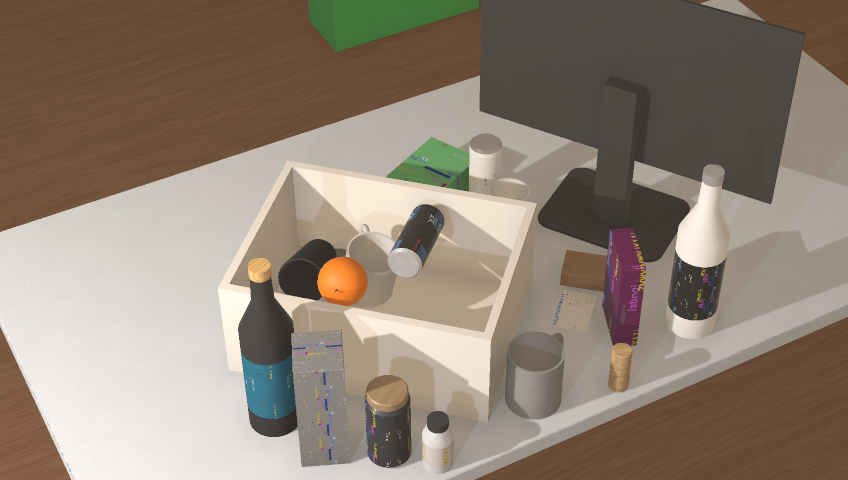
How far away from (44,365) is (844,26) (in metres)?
2.976

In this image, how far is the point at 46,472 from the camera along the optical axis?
3.181 meters

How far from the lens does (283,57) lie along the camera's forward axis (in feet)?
14.201

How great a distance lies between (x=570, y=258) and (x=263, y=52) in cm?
218.1

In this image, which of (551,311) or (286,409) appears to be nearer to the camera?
(286,409)

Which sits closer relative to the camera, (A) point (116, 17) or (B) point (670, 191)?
(B) point (670, 191)

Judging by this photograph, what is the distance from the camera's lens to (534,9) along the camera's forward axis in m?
2.302

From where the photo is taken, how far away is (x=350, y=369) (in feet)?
7.059

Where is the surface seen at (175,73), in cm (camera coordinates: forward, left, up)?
(427.2, 71.6, 48.0)

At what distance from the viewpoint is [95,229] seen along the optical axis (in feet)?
8.092

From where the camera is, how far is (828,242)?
7.980ft

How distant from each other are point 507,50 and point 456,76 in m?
1.882

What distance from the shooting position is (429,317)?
2304mm

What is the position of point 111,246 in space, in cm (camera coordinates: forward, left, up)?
(243.5, 51.3, -1.1)

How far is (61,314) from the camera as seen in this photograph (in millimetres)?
2317

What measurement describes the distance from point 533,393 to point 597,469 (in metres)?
1.121

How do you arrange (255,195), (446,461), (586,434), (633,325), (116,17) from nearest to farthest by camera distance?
(446,461) → (633,325) → (255,195) → (586,434) → (116,17)
